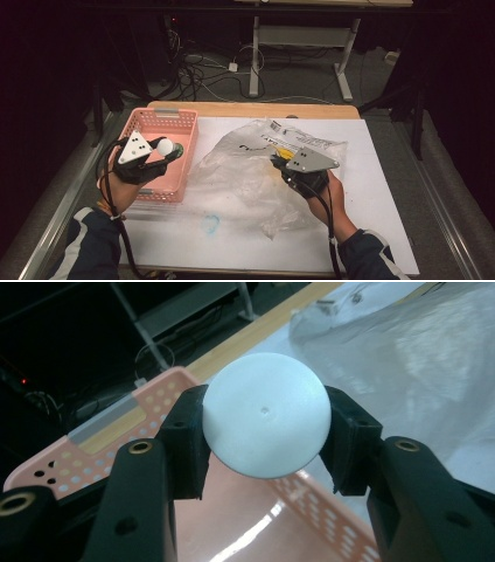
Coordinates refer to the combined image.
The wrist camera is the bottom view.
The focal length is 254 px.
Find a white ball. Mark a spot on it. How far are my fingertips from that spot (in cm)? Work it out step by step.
Where the fingertips would meet: at (259, 411), depth ≈ 10.8 cm
White ball: at (265, 415), depth ≈ 9.3 cm
Ahead = object depth - fingertip depth = 9.3 - 10.8 = -1.5 cm
Right of the fingertips ≈ 0.2 cm
Down from the fingertips ≈ 0.2 cm
Total distance = sqrt(ahead^2 + right^2 + down^2) = sqrt((-1.5)^2 + 0.2^2 + 0.2^2) = 1.5 cm
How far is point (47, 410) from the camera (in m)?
1.44
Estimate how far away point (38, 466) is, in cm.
25.9
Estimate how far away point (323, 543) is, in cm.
21.3
